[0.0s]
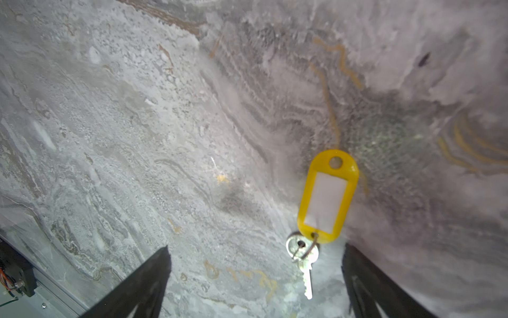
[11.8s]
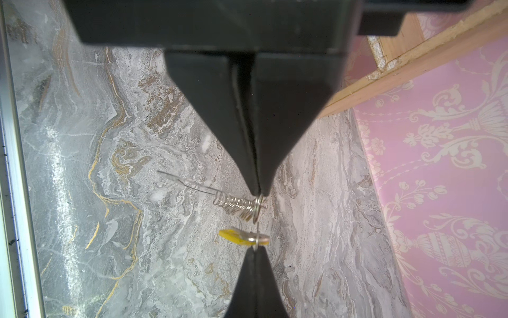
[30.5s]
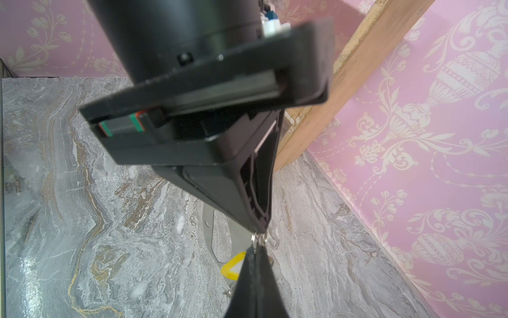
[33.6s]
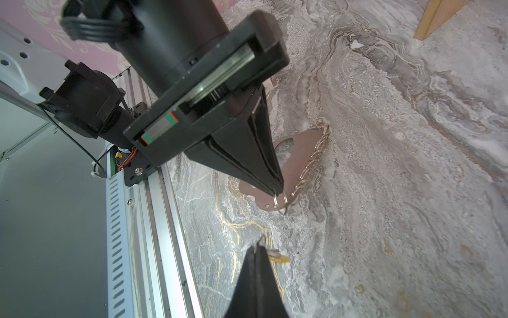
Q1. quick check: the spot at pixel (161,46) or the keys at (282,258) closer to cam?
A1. The spot at pixel (161,46) is in front.

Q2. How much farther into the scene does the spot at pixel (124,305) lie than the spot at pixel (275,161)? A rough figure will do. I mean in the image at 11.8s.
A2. Something like 172mm.

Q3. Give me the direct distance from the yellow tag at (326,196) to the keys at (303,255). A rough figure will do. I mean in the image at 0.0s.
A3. It comes to 40mm.

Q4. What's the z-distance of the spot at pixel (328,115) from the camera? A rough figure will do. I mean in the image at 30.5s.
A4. Around 439mm.

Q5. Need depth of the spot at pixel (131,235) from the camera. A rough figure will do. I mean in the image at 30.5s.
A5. It's about 327mm away.

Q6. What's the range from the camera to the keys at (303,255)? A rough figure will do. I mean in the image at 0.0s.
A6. 105mm or so.

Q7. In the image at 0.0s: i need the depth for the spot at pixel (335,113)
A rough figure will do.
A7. Looks like 81mm.

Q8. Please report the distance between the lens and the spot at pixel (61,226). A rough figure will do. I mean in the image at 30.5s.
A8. Roughly 299mm from the viewpoint.

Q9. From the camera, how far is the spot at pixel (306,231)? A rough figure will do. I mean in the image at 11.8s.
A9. About 399mm from the camera.

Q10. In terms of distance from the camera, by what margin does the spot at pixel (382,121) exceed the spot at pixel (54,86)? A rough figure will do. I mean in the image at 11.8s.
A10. It's 290mm farther away.

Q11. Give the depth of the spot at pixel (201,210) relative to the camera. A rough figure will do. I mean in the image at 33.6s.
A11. The spot at pixel (201,210) sits about 265mm away.

